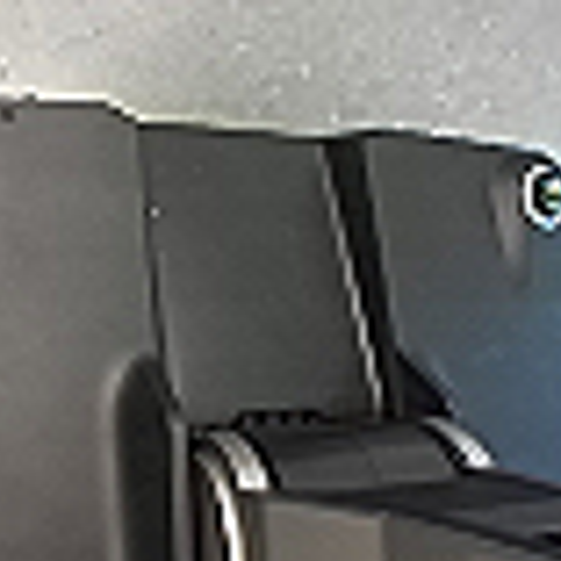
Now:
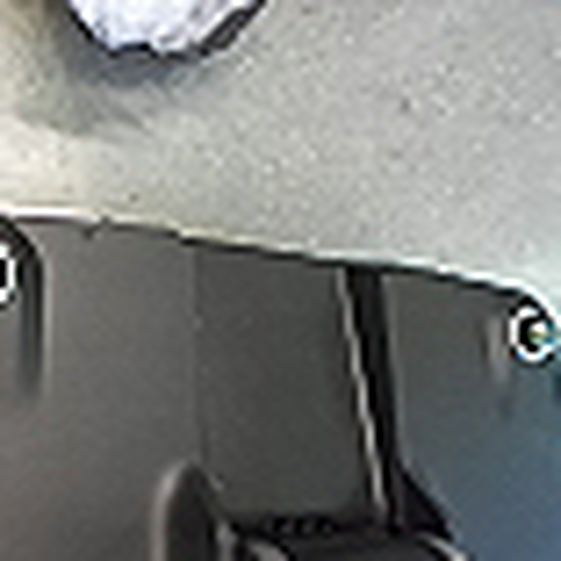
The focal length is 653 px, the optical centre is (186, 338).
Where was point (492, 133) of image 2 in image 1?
out of view
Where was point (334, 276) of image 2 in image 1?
[313, 154]
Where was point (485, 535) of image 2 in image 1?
[500, 422]
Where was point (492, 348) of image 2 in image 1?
[500, 216]
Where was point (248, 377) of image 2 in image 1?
[213, 264]
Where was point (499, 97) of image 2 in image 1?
out of view
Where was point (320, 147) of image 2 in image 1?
[307, 34]
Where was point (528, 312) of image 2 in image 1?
[540, 170]
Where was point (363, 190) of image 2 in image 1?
[360, 78]
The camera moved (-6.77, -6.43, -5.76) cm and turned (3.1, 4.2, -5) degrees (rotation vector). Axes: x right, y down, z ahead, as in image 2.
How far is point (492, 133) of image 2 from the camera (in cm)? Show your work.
Same point in image 1: out of view, so can't triangulate
Estimated depth ~ 112.4 cm
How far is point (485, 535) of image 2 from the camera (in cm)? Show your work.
Same point in image 1: (500, 422)
Lens distortion: small
With the camera's turn undone = (500, 422) rotated by (-3.1, -4.2, 5) degrees = (436, 479)
Shift in y = 479 - 535 = -56 px
Pixels from centre = 479 - 338 = 141 px
Depth = (focal length * move down - pixels from centre * move ahead) / shift = (653 * (-6.43) - 141 * (-5.76)) / (-56) = (-4198.79 - (-812.16)) / (-56) = -3386.63 / (-56) = 60.5 cm
